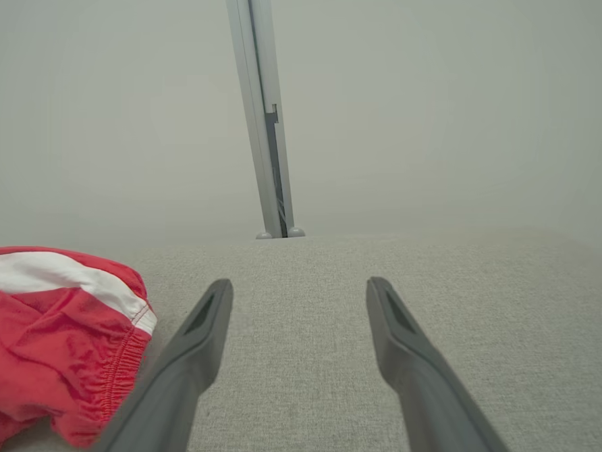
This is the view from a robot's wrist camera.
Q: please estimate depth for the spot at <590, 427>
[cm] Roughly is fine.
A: 18 cm
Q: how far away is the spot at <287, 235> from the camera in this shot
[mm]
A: 788 mm
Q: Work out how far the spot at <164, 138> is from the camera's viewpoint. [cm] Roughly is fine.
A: 68 cm
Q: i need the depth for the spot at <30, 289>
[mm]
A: 210 mm
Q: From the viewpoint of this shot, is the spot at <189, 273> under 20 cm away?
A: No
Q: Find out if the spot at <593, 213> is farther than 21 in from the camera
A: Yes
